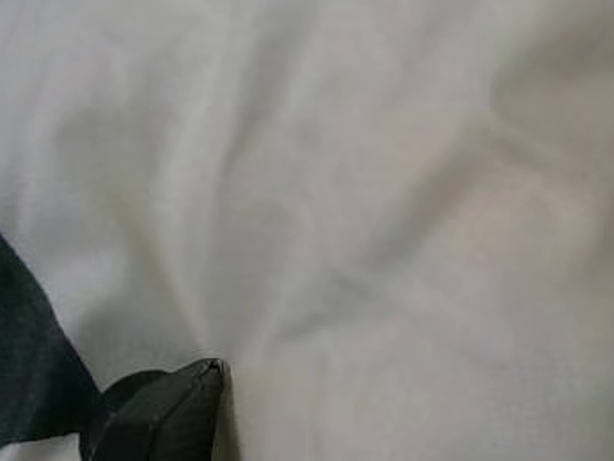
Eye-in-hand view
The image puts point (591, 148) at a depth of 0.093 meters.
Looking through the camera, point (366, 351) is about 0.092 meters away.
The distance between the lens and point (414, 41) is 0.106 meters.
Point (277, 250) has a depth from the camera of 0.105 meters.
The image puts point (149, 252) at a depth of 0.115 meters.
The distance from the camera to point (602, 215) is 0.089 meters.
Going straight from point (591, 148) to point (149, 252) covers 0.068 meters.
The vector from point (414, 41) to point (277, 250) has a length of 0.036 meters.
